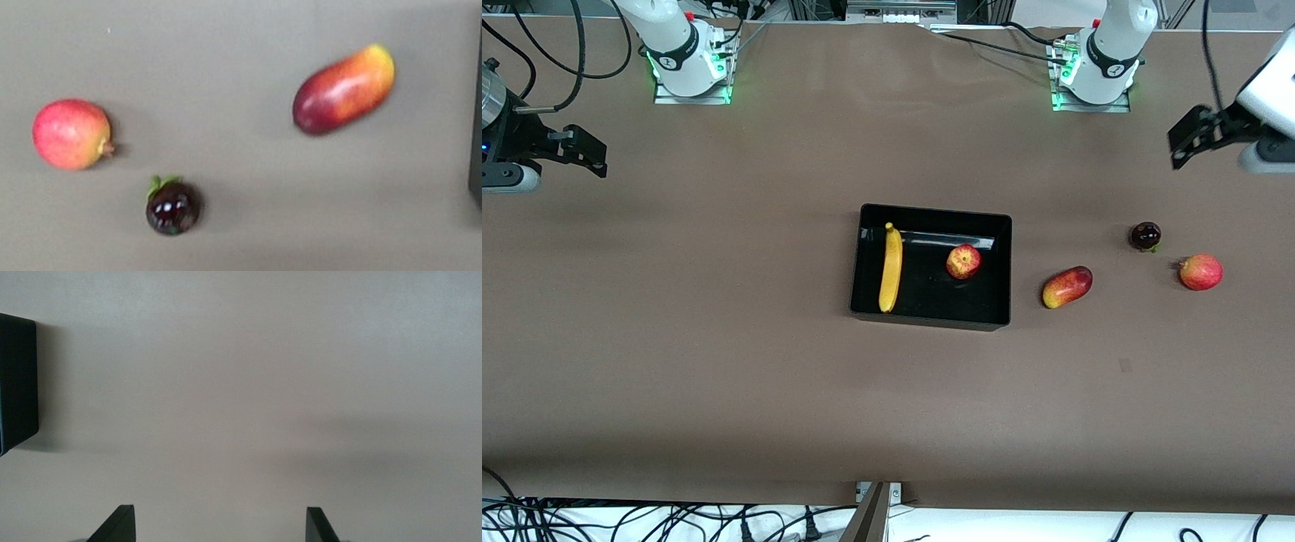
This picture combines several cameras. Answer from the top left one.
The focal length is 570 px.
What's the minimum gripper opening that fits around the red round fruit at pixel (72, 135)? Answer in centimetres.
approximately 8.1 centimetres
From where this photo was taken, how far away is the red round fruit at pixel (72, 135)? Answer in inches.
approximately 23.1 inches
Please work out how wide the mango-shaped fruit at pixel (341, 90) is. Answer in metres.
approximately 0.063 metres
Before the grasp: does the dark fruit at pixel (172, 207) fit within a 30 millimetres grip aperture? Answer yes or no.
no
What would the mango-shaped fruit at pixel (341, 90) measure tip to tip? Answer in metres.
approximately 0.118 metres
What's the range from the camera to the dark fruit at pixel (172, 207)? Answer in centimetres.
approximately 60.2 centimetres
